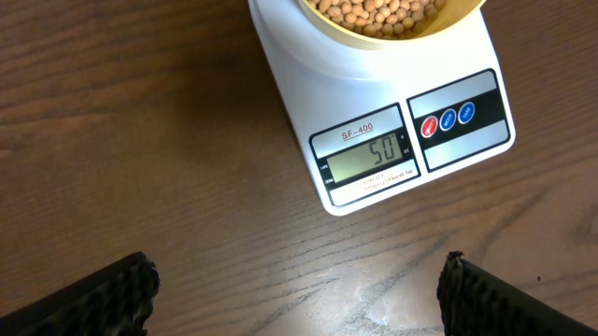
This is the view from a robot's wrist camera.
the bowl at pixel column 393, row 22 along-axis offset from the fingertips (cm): 12.8
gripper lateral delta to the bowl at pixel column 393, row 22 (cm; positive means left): -5.5
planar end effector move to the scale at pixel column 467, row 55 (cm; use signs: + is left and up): (-11.6, 5.0)
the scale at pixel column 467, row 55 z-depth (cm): 21.0
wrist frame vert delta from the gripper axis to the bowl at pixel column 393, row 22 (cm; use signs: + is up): 7.1
